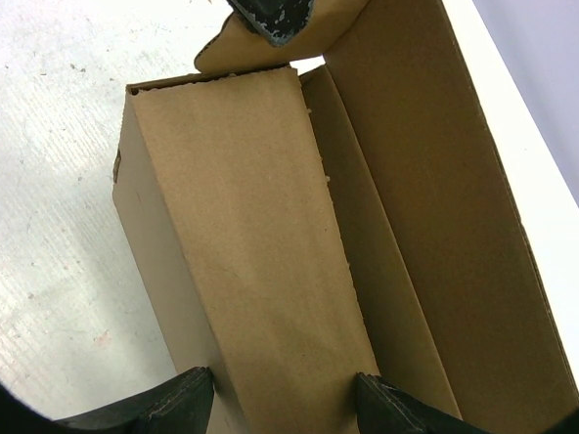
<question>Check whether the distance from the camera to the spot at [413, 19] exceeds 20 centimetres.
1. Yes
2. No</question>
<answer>2</answer>
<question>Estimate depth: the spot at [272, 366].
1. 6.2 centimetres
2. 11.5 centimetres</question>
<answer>2</answer>
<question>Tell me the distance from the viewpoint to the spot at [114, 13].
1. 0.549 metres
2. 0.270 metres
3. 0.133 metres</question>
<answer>2</answer>
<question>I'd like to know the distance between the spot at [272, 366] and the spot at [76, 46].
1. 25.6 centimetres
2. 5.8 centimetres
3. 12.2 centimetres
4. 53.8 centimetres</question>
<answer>1</answer>
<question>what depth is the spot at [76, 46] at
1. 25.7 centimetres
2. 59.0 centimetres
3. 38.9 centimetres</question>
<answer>1</answer>
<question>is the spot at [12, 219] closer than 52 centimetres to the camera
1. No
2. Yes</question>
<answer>2</answer>
